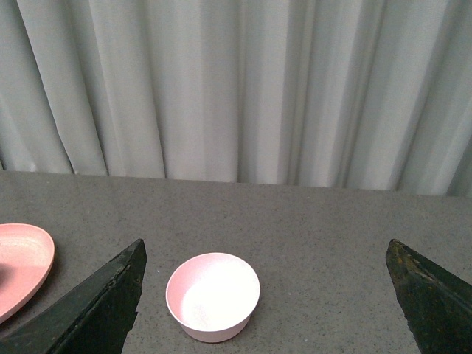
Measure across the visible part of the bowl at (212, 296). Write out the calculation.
Actual size ~ 12.3 cm
Edge pixels: (183, 263), (245, 326)
Apparent size = sqrt((245 - 183)**2 + (326 - 263)**2) = 88 px
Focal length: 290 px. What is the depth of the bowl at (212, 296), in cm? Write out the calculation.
Distance from the camera = focal length * actual size / apparent size = 290 * 12.3 / 88 = 40.5 cm
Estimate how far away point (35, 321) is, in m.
0.064
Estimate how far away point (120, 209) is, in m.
0.600
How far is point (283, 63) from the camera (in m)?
0.562
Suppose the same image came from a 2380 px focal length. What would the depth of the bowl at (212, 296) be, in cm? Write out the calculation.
Distance from the camera = focal length * actual size / apparent size = 2380 * 12.3 / 88 = 332.7 cm
